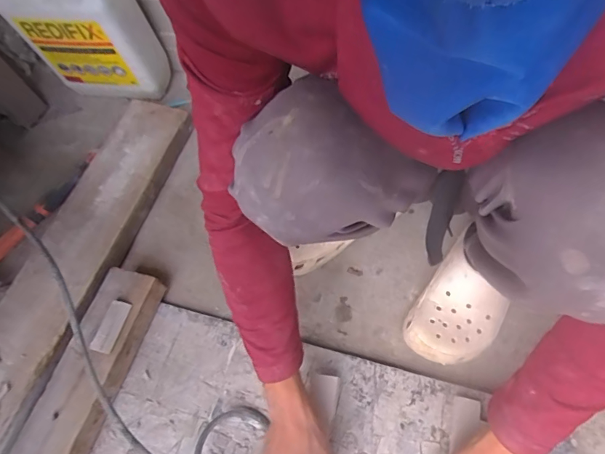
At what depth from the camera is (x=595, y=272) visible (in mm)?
197

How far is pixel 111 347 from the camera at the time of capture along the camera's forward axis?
0.58 meters

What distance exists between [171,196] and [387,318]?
44.8 cm

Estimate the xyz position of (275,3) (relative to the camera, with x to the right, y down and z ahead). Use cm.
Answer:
(-1.5, -13.1, 24.7)

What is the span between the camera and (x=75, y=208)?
70.6cm

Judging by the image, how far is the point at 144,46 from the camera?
80.3cm

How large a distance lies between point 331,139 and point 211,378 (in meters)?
0.46

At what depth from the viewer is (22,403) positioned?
1.849 ft

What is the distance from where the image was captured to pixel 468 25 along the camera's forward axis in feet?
0.41

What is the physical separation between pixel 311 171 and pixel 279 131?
3.4cm

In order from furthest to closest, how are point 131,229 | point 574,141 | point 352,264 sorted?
point 131,229, point 352,264, point 574,141

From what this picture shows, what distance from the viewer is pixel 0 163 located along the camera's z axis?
88.2 cm

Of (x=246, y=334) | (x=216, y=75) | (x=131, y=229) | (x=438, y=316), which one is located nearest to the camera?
(x=216, y=75)

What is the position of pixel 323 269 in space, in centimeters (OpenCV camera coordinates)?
(3.5, 6.9, 64.5)

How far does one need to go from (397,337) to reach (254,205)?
38.6 cm

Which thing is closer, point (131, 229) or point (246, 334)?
point (246, 334)

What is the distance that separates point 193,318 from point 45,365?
201mm

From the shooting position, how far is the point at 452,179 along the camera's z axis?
38.2 centimetres

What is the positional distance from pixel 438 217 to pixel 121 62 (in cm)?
69.2

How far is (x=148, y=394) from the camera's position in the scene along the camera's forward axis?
59.0 centimetres

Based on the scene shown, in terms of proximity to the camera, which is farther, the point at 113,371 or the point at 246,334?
the point at 113,371

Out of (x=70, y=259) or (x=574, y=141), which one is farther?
(x=70, y=259)

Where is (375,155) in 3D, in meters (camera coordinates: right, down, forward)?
(0.048, -0.045, 0.261)
